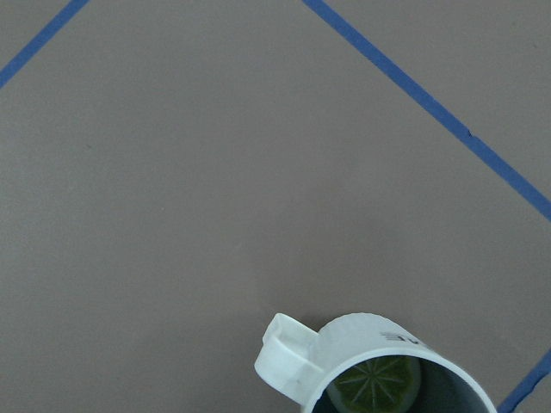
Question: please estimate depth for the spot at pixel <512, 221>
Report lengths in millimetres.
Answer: 262

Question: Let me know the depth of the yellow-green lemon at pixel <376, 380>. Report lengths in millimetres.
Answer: 244

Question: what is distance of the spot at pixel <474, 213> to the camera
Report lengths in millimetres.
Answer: 263

